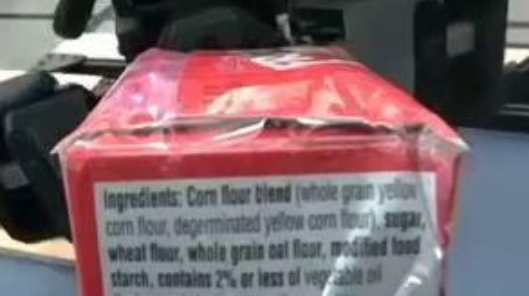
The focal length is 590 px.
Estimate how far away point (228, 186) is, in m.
0.062
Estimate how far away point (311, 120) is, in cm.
6.6
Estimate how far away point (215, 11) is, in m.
0.187
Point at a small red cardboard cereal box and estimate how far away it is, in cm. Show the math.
Position in the image: (262, 166)
Endpoints: (80, 282), (441, 282)
Size in the image = 441 − 80 = 361 px
Real size ≈ 4.0 cm
Distance = focal length × real size / size in the image = 590 × 4.0 / 361 = 6.5 cm
